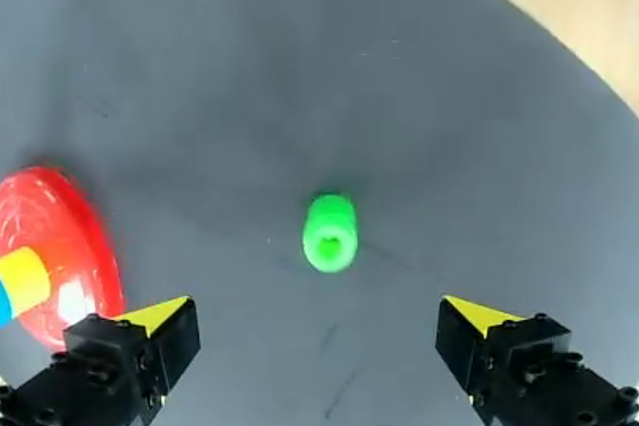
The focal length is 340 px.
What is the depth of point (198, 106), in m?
0.19
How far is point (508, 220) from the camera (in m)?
0.19
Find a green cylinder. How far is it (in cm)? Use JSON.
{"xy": [329, 233], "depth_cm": 14.1}
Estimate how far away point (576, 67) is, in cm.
17.2
